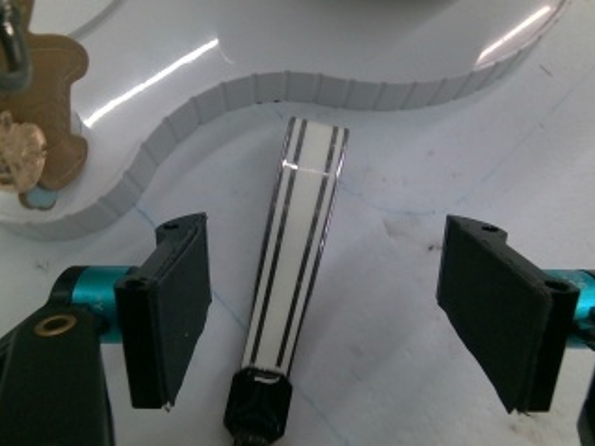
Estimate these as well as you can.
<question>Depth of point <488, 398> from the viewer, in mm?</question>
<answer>That's 119 mm.</answer>
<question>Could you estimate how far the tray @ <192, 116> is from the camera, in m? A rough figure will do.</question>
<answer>I'd estimate 0.13 m.</answer>
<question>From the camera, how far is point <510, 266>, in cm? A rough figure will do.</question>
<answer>Maybe 7 cm.</answer>
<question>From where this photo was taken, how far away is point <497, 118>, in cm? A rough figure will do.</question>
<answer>Looks like 14 cm.</answer>
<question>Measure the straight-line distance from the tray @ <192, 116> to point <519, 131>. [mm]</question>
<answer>113 mm</answer>
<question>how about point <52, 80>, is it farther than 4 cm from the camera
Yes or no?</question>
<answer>yes</answer>
